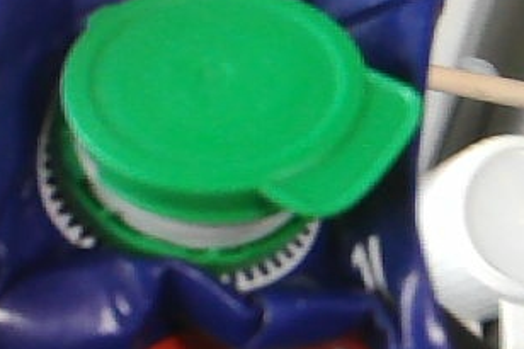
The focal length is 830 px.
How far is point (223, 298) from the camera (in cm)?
7.1
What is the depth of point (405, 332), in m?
0.074
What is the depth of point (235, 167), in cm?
6.8
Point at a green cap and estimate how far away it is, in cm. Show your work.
Location: (223, 104)
Edges: (62, 103), (419, 103)
Span in pixels = 419 − 62 = 357 px
True span ≈ 3.2 cm
Depth = focal length × true span / span in pixels = 830 × 3.2 / 357 = 7.4 cm
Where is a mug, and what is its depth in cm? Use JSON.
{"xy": [514, 215], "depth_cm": 36.4}
